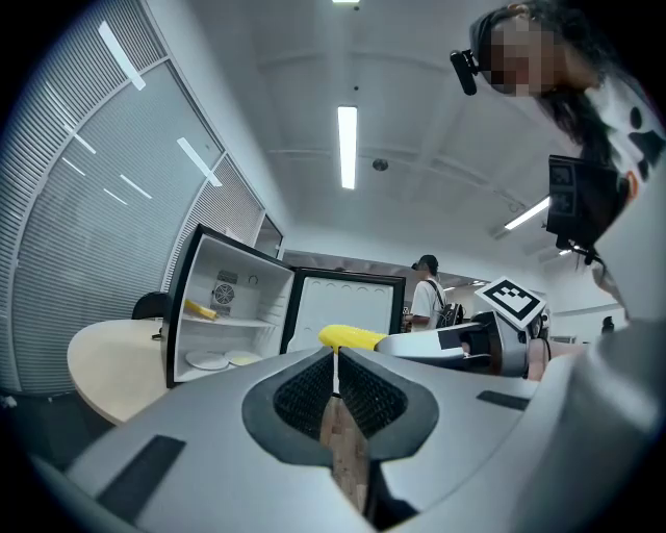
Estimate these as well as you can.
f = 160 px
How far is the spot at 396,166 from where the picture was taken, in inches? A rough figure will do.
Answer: That's 97 in.
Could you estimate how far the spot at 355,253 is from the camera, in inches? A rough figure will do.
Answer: About 121 in.
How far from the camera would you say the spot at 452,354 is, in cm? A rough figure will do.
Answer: It's roughly 9 cm from the lens.
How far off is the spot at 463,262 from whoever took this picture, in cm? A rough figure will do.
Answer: Estimated at 287 cm.
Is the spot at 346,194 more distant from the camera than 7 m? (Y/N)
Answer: N
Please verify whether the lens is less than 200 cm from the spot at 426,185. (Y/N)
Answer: N
